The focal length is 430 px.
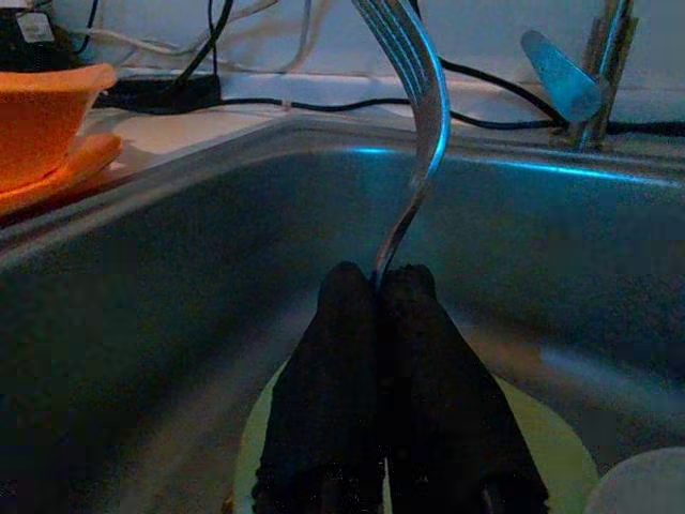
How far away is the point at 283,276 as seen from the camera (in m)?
0.378

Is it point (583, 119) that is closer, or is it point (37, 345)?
point (37, 345)

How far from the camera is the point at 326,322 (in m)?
0.074

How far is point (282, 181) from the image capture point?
1.156 ft

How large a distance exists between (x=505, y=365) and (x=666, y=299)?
120 millimetres

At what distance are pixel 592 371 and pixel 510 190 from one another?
0.152 meters

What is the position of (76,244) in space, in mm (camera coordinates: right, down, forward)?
(-145, -4, 232)

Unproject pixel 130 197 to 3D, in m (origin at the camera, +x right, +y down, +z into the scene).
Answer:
(-0.132, -0.034, 0.265)

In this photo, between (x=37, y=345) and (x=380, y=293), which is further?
(x=37, y=345)

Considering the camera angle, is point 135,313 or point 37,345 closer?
point 37,345

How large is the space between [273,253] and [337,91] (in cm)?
19.2

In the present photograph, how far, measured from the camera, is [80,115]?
10.10 inches

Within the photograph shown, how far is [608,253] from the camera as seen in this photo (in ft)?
0.971

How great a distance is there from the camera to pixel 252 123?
0.415m

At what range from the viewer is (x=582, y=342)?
327 mm

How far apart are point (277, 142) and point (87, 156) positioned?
0.148 metres

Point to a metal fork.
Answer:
(412, 96)

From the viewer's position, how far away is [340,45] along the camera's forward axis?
1.402ft
